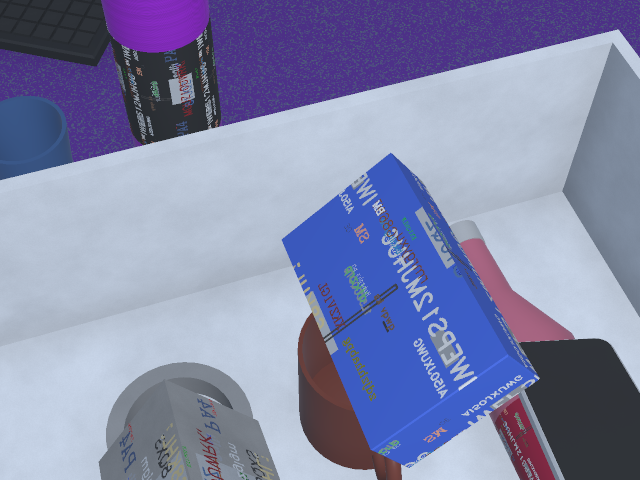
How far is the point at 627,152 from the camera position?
0.694 m

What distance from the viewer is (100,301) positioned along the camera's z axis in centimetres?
71.8

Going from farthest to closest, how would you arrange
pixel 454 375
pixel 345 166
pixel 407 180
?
pixel 345 166, pixel 407 180, pixel 454 375

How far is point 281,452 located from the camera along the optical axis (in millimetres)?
675

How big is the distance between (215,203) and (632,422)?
305 millimetres

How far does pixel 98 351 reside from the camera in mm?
720

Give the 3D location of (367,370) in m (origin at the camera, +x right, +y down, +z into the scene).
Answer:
(0.027, 0.074, 0.551)

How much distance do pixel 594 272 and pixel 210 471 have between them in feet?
1.237

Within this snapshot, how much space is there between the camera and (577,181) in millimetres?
779

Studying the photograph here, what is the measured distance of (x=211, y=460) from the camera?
53.6 cm

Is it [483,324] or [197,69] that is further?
[197,69]

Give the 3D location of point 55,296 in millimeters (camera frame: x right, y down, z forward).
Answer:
(-190, 40, 695)

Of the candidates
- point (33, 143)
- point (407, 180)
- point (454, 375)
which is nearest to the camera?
point (454, 375)

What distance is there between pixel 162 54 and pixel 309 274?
208mm

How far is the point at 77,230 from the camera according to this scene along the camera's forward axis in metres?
0.646

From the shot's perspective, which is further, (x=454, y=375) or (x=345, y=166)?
(x=345, y=166)

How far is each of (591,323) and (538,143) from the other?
0.143m

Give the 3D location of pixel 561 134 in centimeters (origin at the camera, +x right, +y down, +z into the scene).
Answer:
(18.5, -8.1, 74.3)

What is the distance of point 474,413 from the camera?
53.5 centimetres

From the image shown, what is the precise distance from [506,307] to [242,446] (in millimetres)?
214

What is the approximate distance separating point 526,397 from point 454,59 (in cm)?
41.0

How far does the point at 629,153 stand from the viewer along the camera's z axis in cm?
69.1

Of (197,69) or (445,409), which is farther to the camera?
(197,69)
